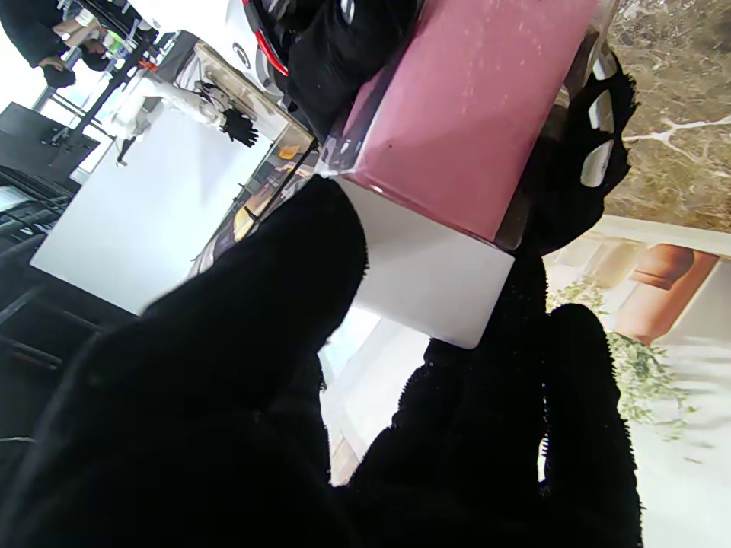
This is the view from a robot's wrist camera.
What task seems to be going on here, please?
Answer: Gripping or handling an object
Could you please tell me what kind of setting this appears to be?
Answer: An indoor room or workspace
Which is at a greater distance from the camera, the spot at (432, 281) or the spot at (146, 263)?
Answer: the spot at (146, 263)
What's the camera depth reading for the spot at (644, 214)? Round it.
Answer: 57 cm
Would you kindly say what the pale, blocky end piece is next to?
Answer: The pink block-shaped object
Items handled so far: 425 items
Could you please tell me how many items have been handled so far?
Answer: 425 items
How do the spot at (419, 70) and the spot at (588, 234) compare, which is closer to the camera?
Answer: the spot at (419, 70)
What distance is the spot at (104, 211) from the camera at? Round it.
Answer: 322 cm
